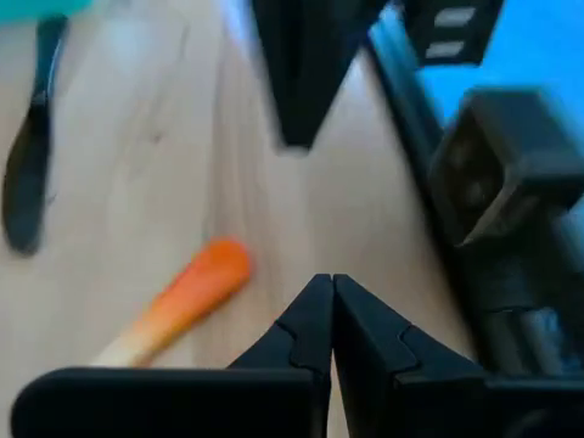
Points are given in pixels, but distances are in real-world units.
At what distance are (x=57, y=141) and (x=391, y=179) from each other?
0.18 meters

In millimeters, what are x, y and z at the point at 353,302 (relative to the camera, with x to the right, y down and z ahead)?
(13, 18, 85)

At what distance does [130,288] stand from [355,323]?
0.11 meters

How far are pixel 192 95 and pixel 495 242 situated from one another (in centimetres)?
18.6

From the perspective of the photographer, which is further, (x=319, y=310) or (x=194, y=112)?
(x=194, y=112)

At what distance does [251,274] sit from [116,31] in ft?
0.79

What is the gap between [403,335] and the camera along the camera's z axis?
0.07 metres

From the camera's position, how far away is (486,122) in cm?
13.7

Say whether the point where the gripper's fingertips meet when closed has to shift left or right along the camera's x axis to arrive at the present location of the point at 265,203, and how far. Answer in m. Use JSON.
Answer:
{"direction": "left", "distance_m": 0.022}

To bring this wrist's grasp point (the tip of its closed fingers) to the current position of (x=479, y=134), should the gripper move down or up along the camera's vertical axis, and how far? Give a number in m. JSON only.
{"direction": "up", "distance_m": 0.051}

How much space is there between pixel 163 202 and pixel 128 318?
0.192 feet

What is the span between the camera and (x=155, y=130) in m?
0.22

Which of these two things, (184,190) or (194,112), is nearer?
(184,190)

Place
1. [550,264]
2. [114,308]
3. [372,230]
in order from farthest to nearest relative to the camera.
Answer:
1. [372,230]
2. [114,308]
3. [550,264]

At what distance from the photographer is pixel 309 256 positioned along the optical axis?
16.6cm

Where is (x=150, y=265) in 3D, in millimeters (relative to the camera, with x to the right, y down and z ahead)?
(-60, 20, 165)

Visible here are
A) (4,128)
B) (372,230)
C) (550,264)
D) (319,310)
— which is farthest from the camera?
(4,128)

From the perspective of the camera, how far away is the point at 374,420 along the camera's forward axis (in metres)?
0.07

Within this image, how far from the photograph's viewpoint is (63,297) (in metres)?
0.16

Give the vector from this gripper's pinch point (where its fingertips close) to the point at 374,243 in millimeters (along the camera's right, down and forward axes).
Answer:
(25, -9, 60)

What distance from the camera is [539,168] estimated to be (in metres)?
0.12

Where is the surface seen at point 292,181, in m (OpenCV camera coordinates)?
(0.000, -0.018, 0.193)

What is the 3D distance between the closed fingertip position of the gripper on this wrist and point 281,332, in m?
0.04

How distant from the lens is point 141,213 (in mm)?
183

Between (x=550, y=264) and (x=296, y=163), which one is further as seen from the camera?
(x=296, y=163)

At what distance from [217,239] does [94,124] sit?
0.377ft

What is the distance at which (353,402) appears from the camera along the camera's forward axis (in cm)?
7.9
